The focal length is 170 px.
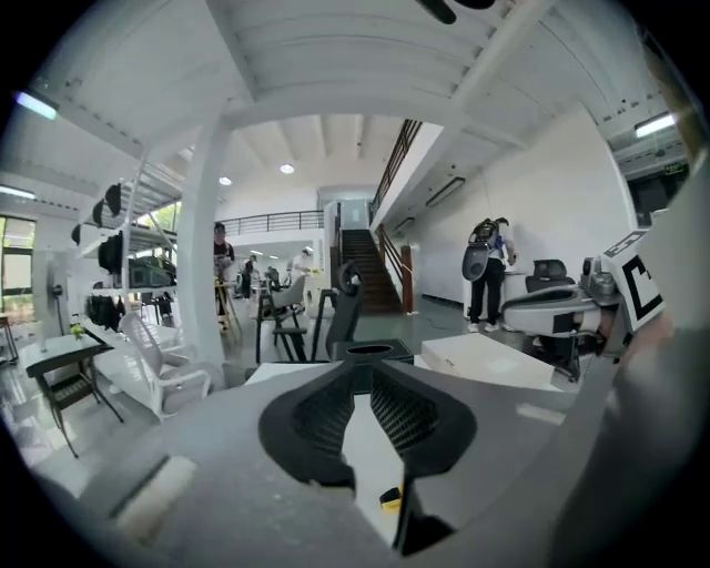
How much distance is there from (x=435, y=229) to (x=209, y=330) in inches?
180.39

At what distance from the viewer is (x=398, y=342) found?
0.45 metres

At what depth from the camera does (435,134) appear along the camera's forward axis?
1510mm

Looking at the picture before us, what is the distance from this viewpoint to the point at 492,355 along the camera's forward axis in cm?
35.9

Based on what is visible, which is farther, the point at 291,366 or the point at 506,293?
the point at 506,293

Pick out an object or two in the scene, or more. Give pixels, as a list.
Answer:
- knife (388, 500)

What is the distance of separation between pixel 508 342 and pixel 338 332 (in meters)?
1.86

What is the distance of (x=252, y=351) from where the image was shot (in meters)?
1.59

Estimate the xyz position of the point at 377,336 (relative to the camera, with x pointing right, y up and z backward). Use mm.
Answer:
(253, -729, -2031)

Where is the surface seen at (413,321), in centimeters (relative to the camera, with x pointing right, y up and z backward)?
(89.7, -68.3, -257.8)

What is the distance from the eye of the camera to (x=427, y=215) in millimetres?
4146

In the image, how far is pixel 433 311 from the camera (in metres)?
3.13

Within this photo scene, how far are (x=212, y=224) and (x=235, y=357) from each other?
4.264ft

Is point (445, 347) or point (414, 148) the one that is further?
point (414, 148)

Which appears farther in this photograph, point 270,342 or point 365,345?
point 270,342

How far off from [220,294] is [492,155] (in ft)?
14.34

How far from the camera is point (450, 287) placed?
3.51m

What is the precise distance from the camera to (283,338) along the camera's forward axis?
1.33 meters
